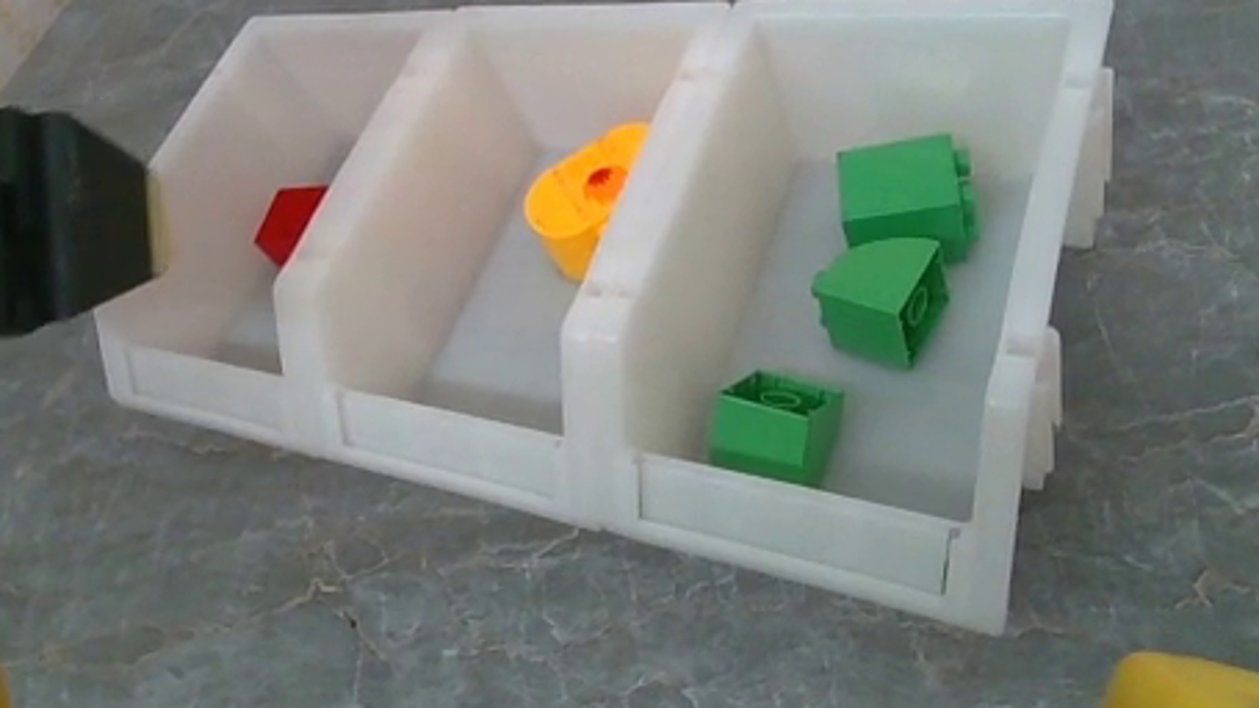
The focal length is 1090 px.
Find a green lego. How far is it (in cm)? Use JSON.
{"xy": [773, 424], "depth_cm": 32.9}
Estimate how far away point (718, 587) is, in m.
0.343
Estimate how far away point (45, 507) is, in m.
0.486
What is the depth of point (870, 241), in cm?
36.3
